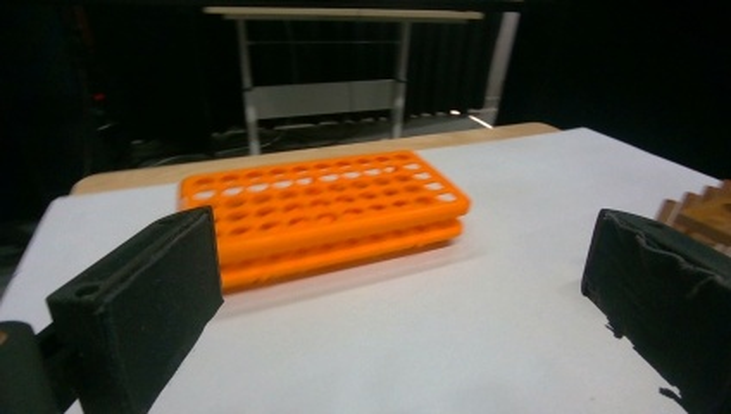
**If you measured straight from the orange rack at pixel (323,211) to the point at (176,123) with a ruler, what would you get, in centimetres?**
Looks like 164.3 centimetres.

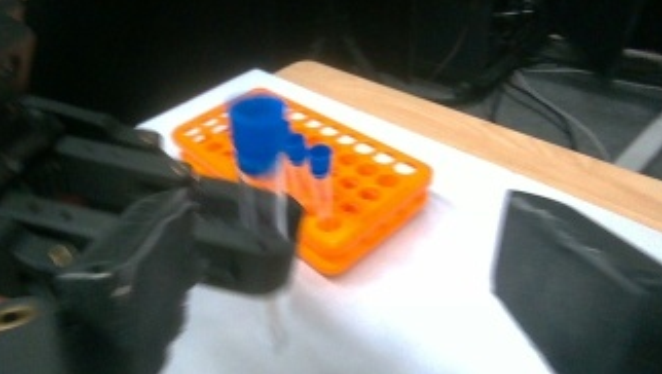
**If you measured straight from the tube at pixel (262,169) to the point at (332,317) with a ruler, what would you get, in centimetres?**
Looks like 22.6 centimetres.

